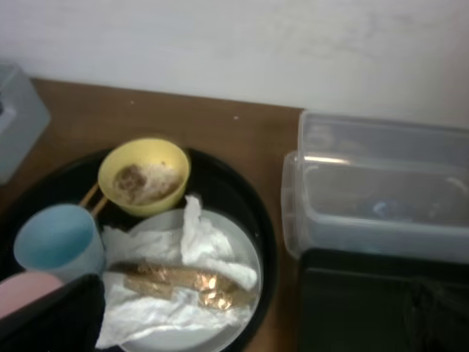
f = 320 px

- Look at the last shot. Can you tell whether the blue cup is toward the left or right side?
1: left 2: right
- 1
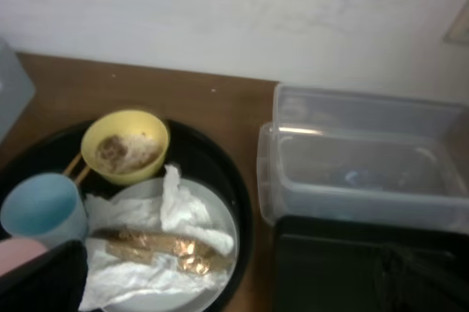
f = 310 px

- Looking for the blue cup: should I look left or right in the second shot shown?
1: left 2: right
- 1
